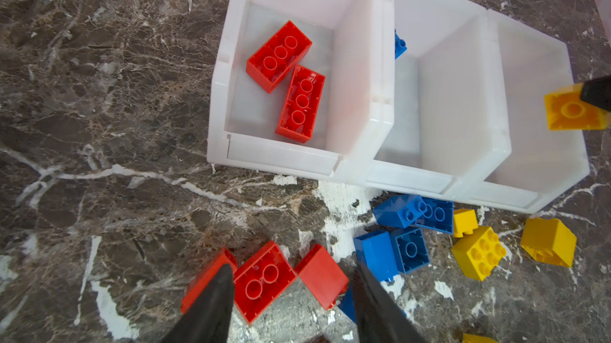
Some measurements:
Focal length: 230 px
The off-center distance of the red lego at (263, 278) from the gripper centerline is 0.02 m to the left.
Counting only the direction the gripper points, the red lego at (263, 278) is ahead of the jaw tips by 0.06 m.
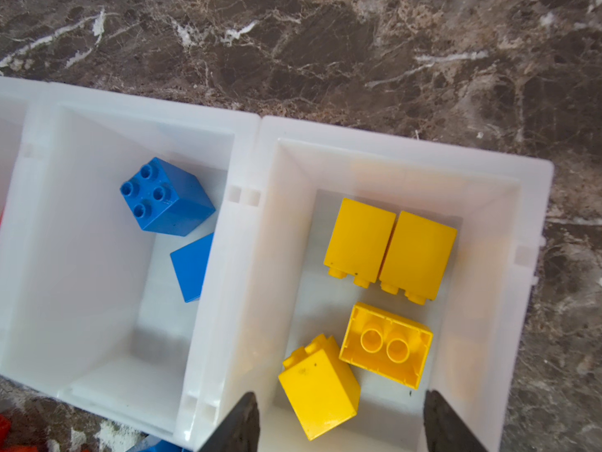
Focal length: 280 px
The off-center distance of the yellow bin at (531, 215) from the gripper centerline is 0.07 m to the right.
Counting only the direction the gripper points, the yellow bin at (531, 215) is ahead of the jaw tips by 0.04 m.
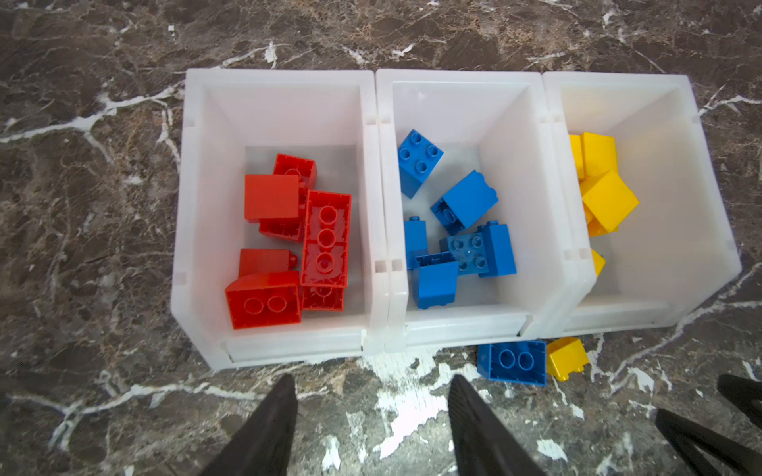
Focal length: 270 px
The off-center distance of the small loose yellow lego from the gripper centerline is 0.16 m to the right.
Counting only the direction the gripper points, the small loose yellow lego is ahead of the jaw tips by 0.09 m.
